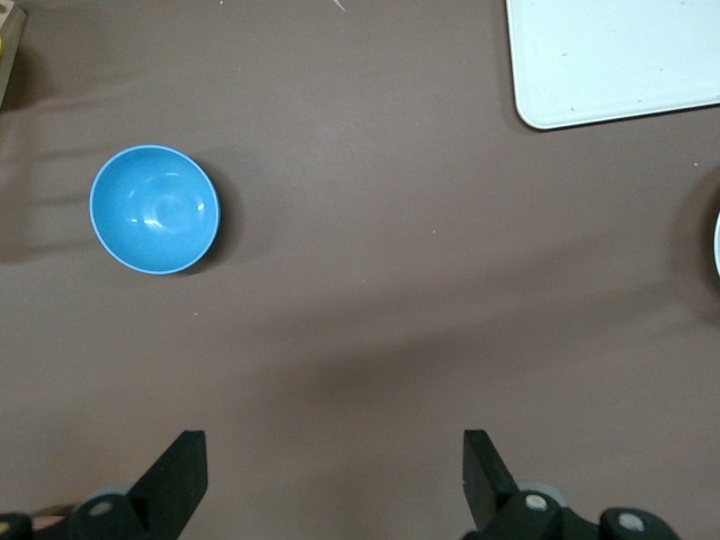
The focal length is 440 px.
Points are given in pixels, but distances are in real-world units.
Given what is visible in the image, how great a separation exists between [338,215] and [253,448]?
0.31m

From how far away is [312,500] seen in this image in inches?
22.12

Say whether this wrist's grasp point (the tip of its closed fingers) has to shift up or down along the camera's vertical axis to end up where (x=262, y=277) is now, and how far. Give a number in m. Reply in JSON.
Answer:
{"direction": "up", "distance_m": 0.059}

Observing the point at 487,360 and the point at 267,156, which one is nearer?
the point at 267,156

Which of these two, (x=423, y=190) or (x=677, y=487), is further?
(x=677, y=487)

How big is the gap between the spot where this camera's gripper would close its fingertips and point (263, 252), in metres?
0.38

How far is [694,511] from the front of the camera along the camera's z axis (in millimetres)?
575

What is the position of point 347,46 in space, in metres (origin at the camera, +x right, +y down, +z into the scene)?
(-0.018, -0.254, 0.482)

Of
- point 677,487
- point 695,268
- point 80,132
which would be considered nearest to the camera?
point 80,132

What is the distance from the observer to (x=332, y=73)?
0.49m

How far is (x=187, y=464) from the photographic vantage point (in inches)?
5.32

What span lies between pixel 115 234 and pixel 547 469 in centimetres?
59.6

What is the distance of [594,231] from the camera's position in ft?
1.70

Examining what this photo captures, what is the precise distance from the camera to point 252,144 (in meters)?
0.49

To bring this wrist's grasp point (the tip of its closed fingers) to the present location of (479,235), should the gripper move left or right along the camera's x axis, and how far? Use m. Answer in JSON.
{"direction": "right", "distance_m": 0.148}

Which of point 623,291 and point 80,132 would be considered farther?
point 623,291

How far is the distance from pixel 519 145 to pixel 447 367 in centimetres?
27.7

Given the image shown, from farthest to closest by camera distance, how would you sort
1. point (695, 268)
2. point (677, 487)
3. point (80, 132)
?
point (677, 487) → point (695, 268) → point (80, 132)

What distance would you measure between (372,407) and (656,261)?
390 mm

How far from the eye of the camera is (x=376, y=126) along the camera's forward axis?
49.5cm

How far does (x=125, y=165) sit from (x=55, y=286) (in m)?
0.18

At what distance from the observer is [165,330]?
0.53 metres

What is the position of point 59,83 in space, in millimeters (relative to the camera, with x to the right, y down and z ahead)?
(-339, -213, 481)

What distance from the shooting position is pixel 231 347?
53.0cm

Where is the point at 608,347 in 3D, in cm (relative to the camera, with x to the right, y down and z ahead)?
(30.5, 9.0, 54.0)

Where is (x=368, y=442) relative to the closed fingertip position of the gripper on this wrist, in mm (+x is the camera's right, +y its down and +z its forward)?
(16, 150, 387)

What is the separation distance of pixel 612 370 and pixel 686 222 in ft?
0.66
